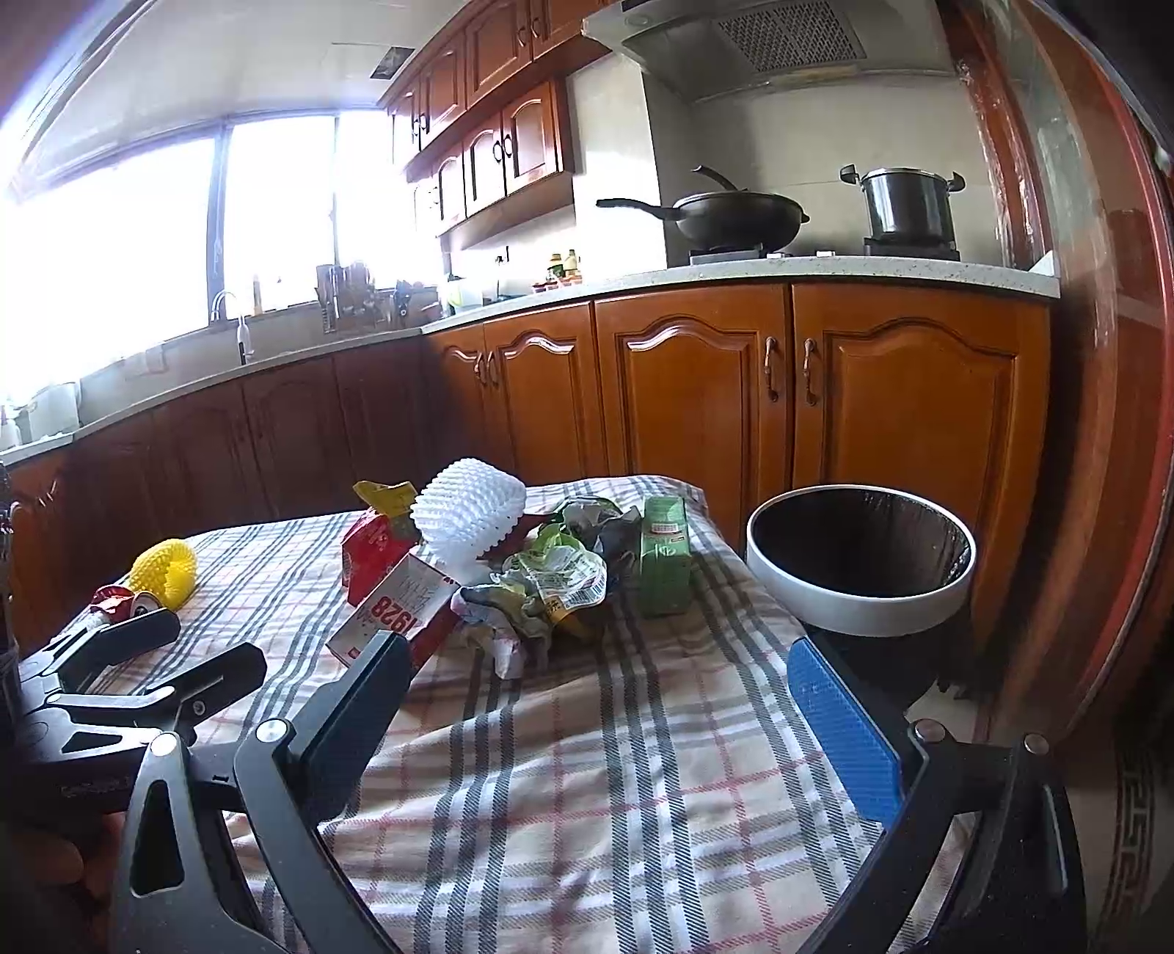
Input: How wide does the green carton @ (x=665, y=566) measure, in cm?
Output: 3.2
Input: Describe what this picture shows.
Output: A kitchen with wooden cabinets and a cloth-covered table holding assorted packaging and litter, with gripper jaws in the foreground.
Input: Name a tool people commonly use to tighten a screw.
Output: A screwdriver
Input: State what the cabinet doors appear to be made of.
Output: The cabinet doors appear to be made of wood.
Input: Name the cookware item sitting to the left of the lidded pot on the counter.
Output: A dark frying pan or wok
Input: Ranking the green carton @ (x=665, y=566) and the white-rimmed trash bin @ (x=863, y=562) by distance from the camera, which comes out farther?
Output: white-rimmed trash bin
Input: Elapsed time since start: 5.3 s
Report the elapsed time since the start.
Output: The elapsed time since the start is 5.3 s.
